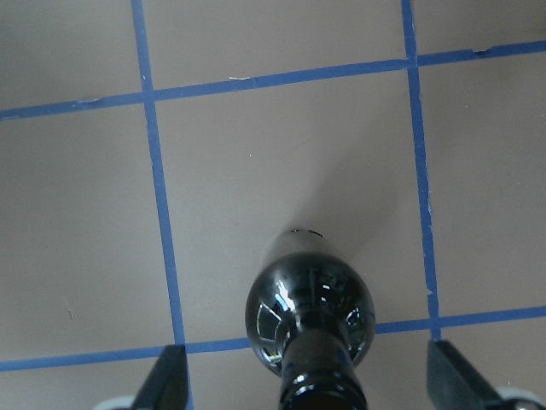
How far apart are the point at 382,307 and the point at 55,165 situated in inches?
13.21

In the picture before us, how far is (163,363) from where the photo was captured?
129mm

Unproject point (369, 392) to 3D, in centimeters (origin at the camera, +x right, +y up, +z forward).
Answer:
(8.7, -18.1, 37.4)

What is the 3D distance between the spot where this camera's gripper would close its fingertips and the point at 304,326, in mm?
19

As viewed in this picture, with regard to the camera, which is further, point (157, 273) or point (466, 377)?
point (157, 273)

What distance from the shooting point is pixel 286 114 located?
0.36 m

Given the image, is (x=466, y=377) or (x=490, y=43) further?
(x=490, y=43)

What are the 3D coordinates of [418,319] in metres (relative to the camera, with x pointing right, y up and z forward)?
(0.131, -0.110, 0.368)

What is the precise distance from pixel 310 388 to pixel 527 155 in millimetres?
332

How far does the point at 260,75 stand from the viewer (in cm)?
35.9

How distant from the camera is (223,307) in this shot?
1.226 feet

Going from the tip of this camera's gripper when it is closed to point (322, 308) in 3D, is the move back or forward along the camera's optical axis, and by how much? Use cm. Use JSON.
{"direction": "forward", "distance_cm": 3.1}

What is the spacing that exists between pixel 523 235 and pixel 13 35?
0.51 metres

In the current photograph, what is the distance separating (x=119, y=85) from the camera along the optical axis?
363mm

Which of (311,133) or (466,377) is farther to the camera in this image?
(311,133)

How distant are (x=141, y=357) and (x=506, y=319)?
34.7 centimetres

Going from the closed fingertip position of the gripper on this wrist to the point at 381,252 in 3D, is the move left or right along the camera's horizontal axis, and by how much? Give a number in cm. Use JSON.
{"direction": "right", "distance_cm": 8.5}

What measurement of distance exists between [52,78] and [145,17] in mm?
104

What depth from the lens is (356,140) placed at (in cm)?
36.0

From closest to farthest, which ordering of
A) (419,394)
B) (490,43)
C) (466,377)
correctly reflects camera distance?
(466,377), (490,43), (419,394)

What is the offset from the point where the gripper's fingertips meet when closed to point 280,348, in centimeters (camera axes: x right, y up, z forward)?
(-1.0, -1.1, 3.1)

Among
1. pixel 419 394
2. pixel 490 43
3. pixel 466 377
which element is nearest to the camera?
pixel 466 377

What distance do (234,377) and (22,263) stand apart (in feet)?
0.76

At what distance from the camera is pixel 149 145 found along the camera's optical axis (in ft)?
1.20

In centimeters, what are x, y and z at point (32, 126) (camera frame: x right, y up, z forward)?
(-23.0, 7.1, 36.9)

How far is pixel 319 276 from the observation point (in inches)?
7.97

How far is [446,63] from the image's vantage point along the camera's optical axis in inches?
13.88
